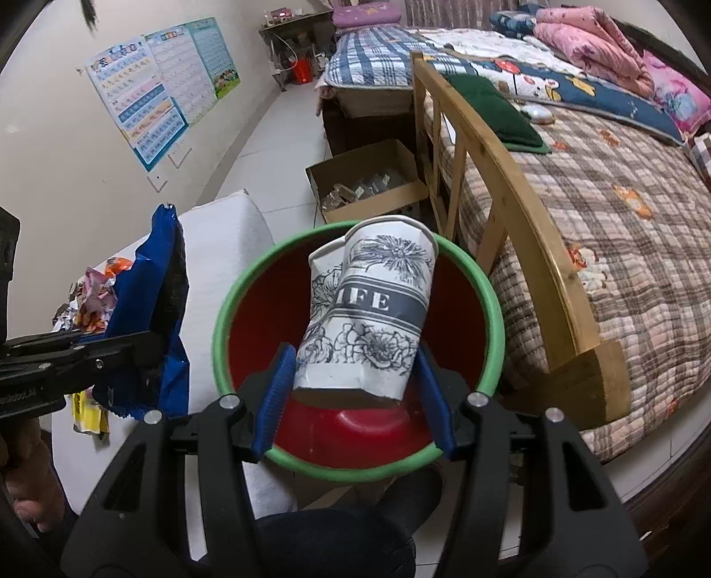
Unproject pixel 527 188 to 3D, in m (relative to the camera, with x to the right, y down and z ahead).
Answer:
(0.151, -0.079, 0.195)

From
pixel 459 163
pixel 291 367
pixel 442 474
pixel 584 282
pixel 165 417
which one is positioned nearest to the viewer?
pixel 165 417

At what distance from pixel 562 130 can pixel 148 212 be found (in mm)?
1363

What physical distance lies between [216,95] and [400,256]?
1.727 m

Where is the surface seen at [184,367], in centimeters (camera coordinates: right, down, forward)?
(-9.6, 5.0, 12.9)

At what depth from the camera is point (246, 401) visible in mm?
79

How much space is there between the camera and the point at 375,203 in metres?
0.704

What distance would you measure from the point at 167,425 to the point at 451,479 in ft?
2.088

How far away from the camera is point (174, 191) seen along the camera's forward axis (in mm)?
961

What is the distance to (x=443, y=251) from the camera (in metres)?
0.239

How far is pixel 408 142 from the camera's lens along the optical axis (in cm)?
77.3

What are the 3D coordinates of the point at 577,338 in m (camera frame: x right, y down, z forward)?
(0.138, 0.036, 0.124)

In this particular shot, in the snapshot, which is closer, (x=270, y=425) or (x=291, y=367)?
(x=270, y=425)

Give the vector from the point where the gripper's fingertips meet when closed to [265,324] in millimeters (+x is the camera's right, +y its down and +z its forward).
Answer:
(-97, 12, 157)

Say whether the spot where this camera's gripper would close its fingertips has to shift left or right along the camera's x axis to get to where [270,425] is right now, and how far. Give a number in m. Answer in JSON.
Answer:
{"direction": "left", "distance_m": 0.028}

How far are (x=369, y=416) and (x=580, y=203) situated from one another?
477 mm

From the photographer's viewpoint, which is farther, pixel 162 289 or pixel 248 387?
pixel 162 289

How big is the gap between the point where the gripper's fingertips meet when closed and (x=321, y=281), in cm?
4.2

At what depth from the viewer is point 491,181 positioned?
0.246 metres

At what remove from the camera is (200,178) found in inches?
44.66

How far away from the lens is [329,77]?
0.603m

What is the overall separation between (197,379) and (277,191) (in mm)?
1053

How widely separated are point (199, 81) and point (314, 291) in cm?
160.9

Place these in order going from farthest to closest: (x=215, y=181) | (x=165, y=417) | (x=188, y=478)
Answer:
(x=215, y=181)
(x=188, y=478)
(x=165, y=417)

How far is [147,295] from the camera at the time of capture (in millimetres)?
110

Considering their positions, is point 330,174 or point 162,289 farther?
point 330,174

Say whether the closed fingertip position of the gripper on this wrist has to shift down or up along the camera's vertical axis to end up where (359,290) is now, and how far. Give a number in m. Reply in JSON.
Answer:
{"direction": "up", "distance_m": 0.032}
